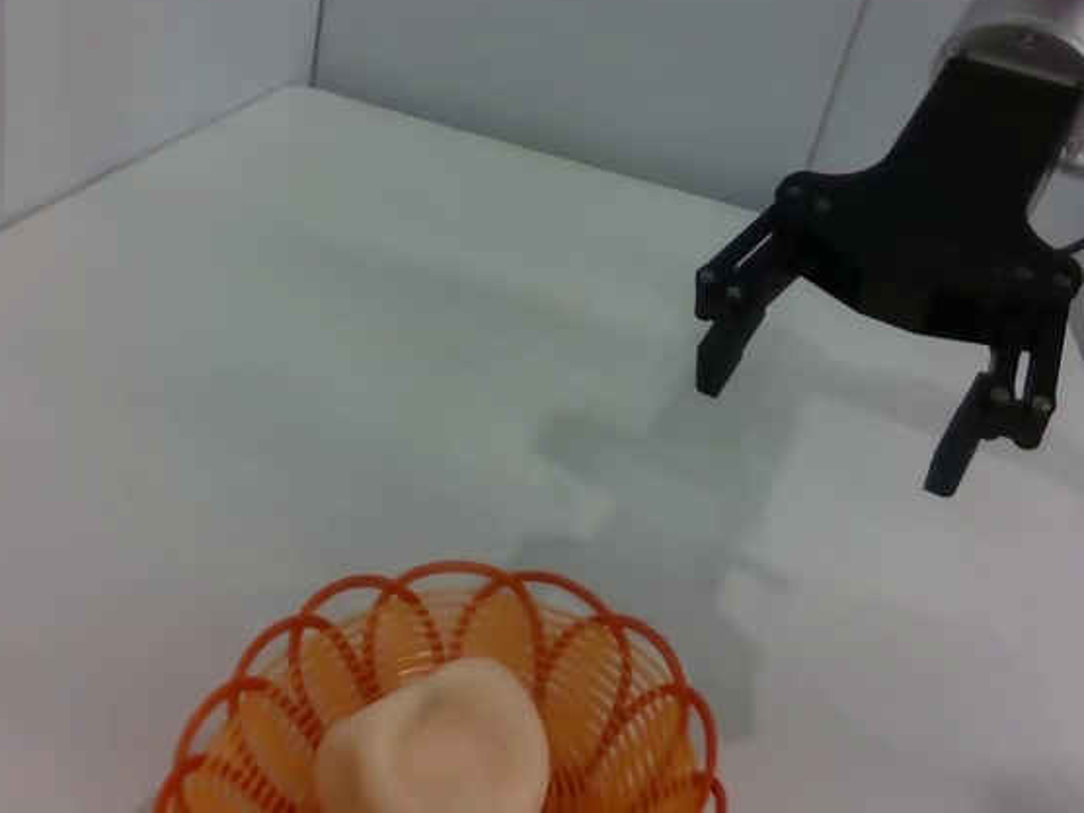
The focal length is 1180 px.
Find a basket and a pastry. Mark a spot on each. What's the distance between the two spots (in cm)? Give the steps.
Basket: pixel (603, 720), depth ≈ 35.7 cm
Pastry: pixel (429, 751), depth ≈ 30.1 cm
Difference across the image ≈ 5.2 cm
Depth difference = 35.7 - 30.1 = 5.6 cm
Distance = sqrt(difference across the image^2 + depth difference^2) = sqrt(5.2^2 + 5.6^2) = 7.6 cm
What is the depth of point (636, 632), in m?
0.382
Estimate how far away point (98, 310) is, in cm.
56.2
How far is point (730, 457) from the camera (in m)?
0.558
